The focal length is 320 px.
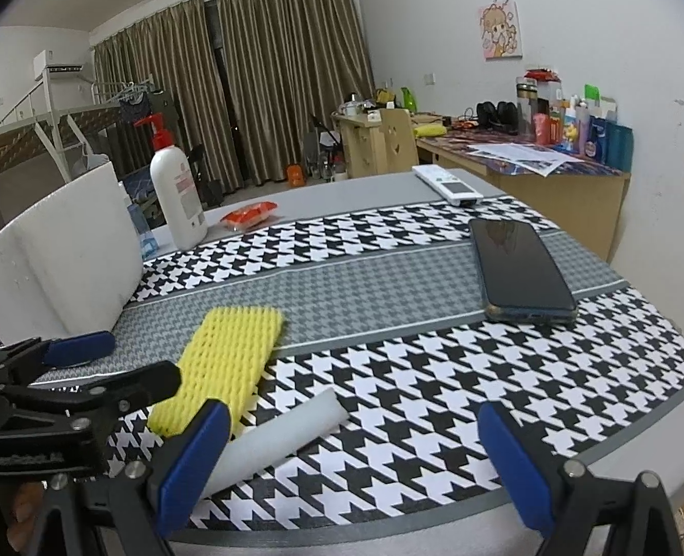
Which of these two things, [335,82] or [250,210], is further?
[335,82]

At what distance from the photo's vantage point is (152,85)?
2679 millimetres

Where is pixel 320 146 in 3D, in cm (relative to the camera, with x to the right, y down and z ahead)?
(-22.3, -136.4, 306.0)

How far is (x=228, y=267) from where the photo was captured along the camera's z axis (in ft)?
1.105

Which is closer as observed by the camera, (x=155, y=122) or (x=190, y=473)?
(x=190, y=473)

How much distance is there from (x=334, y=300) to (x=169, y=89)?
4.103 m

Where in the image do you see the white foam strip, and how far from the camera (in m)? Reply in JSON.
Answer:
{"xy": [276, 441], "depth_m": 0.143}

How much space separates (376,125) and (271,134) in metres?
2.197

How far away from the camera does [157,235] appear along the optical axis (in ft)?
1.645

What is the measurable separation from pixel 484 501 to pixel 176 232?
44.1cm

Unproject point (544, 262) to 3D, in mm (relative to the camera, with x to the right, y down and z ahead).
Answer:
(180, -19, 239)

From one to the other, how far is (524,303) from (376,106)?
2.907m

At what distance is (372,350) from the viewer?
0.202 metres

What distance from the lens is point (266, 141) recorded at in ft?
11.389

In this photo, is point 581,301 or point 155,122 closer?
point 581,301

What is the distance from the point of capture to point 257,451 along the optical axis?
0.139 meters

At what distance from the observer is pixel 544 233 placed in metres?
0.310

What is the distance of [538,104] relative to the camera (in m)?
0.822
